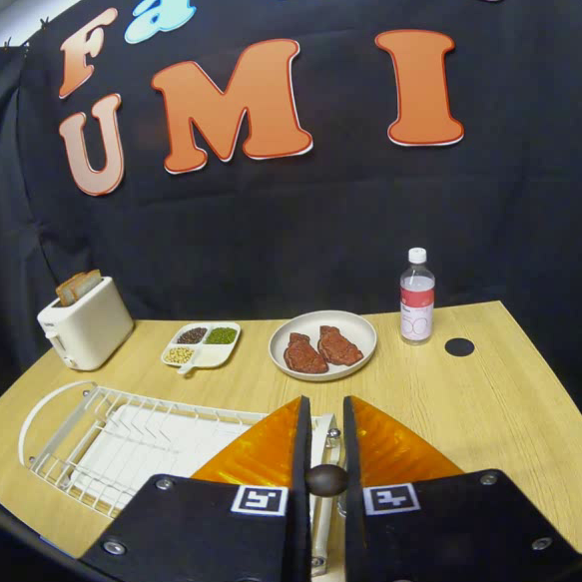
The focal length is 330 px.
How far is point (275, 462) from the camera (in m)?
0.082
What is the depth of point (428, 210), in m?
0.613
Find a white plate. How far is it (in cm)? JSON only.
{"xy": [356, 329], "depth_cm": 58.9}
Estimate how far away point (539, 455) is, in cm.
25.6
